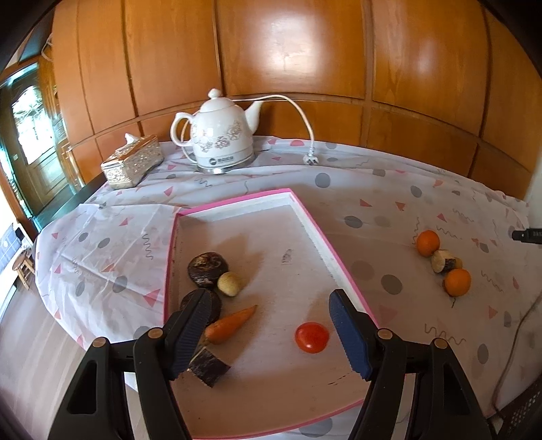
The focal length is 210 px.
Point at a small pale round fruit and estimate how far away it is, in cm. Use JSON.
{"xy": [229, 283], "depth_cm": 20.7}
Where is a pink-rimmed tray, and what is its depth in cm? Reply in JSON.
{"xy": [306, 216], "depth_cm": 27.4}
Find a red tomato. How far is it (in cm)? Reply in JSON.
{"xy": [312, 337], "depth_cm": 16.0}
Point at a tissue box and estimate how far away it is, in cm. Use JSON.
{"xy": [132, 161], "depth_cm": 44.5}
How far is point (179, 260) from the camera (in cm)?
26.0
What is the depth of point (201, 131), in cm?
39.7
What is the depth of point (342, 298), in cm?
10.1
